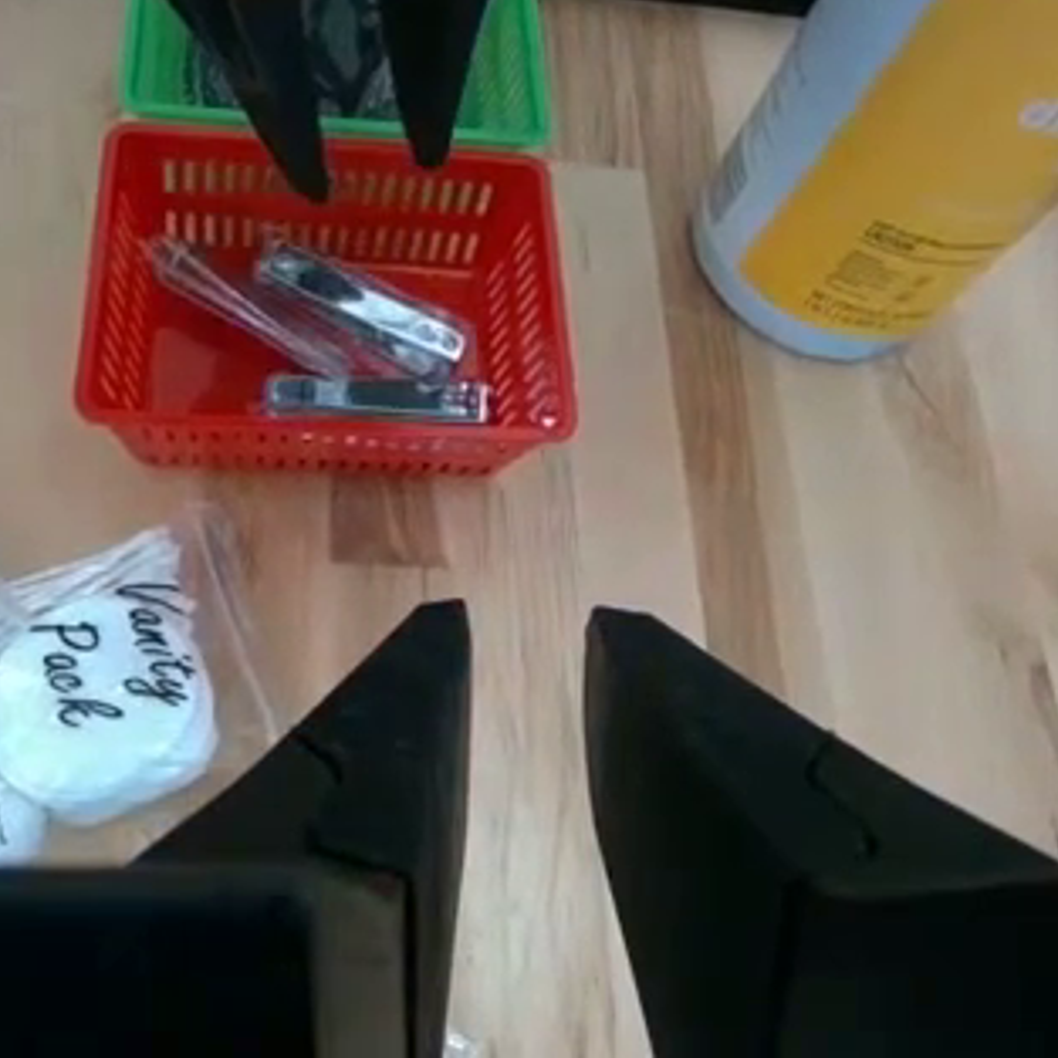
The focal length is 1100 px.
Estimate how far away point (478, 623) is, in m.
0.372
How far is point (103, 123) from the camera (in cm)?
43.7
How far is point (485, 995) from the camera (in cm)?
32.2
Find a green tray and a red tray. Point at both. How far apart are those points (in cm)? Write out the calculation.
Green tray: pixel (508, 89), depth: about 41.6 cm
Red tray: pixel (447, 228), depth: about 40.9 cm
Gap across the image: about 5.9 cm
Depth gap = 41.6 - 40.9 = 0.7 cm
Straight-line distance = sqrt(gap across the image^2 + depth gap^2) = sqrt(5.9^2 + 0.7^2) = 5.9 cm
